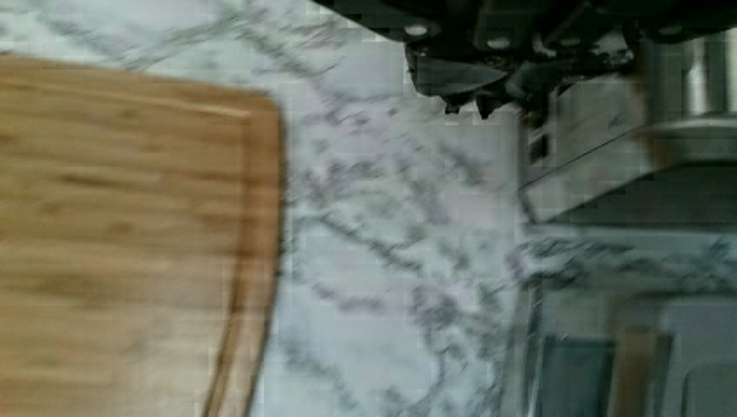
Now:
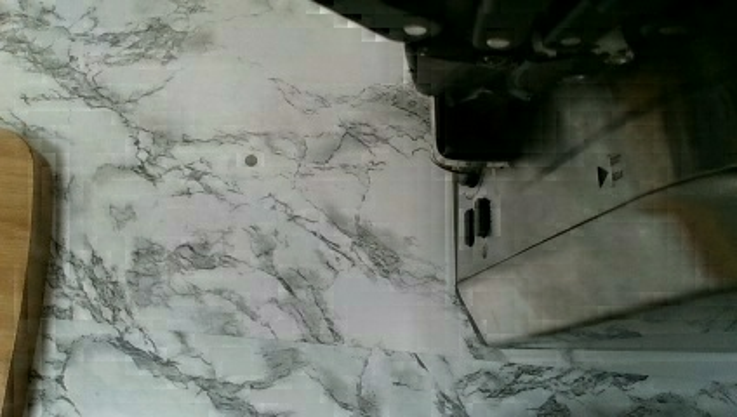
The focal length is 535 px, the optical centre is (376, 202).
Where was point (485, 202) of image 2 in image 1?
[546, 136]
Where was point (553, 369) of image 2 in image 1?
[574, 242]
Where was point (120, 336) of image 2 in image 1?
[324, 217]
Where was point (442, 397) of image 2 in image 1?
[506, 256]
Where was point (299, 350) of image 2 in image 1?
[425, 227]
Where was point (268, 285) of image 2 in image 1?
[406, 189]
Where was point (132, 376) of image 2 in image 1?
[333, 240]
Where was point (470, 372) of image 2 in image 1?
[523, 243]
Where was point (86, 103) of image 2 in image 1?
[293, 74]
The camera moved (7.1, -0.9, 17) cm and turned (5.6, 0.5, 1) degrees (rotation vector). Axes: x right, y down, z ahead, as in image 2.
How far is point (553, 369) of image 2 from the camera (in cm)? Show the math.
In image 1: (574, 242)
Lens distortion: small
Without the rotation = (574, 242) rotated by (-5.6, -0.5, -1) degrees = (572, 291)
Disparity in y = 291 − 369 = -78 px
Pixels from centre = 291 − 202 = 89 px
Depth = (focal length × move down − pixels from centre × move ahead) / disparity = (535 × (-0.9) − 89 × 17) / (-78) = (-481.5 − 1513) / (-78) = -1994.5 / (-78) = 25.6 cm
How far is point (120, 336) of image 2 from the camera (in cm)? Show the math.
In image 1: (324, 217)
Lens distortion: small
Without the rotation = (324, 217) rotated by (-5.6, -0.5, -1) degrees = (320, 271)
Disparity in x = 320 − 120 = 200 px
Pixels from centre = 320 − 376 = -56 px
Depth = (focal length × move right − pixels from centre × move ahead) / disparity = (535 × 7.1 − (-56) × 17) / 200 = (3798.5 − (-952)) / 200 = 4750.5 / 200 = 23.8 cm
